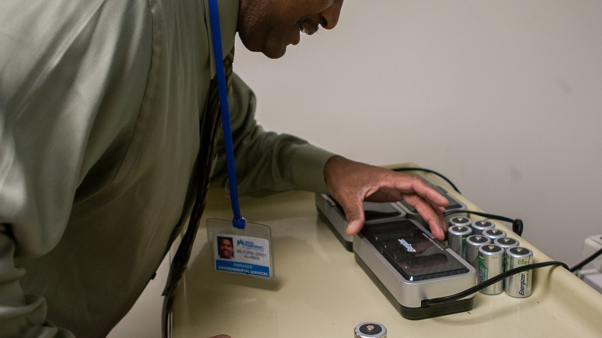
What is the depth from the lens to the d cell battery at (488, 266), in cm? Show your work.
Opposite edges: (490, 243), (490, 294)
True span parallel to the image plane: about 7.3 cm
Apparent span = 294 - 243 = 51 px
Focal length: about 590 px
Depth = focal length * true span / apparent span = 590 * 7.3 / 51 = 84.5 cm
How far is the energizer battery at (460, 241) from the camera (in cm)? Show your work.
Opposite edges: (462, 225), (462, 257)
True span parallel to the image plane: about 5.0 cm
Apparent span = 257 - 225 = 32 px
Depth = focal length * true span / apparent span = 590 * 5.0 / 32 = 92.2 cm
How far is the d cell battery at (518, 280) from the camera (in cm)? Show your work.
Opposite edges: (518, 246), (517, 297)
True span parallel to the image plane: about 7.2 cm
Apparent span = sqrt((518 - 517)^2 + (297 - 246)^2) = 51 px
Depth = focal length * true span / apparent span = 590 * 7.2 / 51 = 83.3 cm
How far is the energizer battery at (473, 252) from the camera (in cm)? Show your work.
Opposite edges: (484, 235), (468, 262)
True span parallel to the image plane: about 4.7 cm
Apparent span = sqrt((484 - 468)^2 + (262 - 235)^2) = 31 px
Depth = focal length * true span / apparent span = 590 * 4.7 / 31 = 89.5 cm
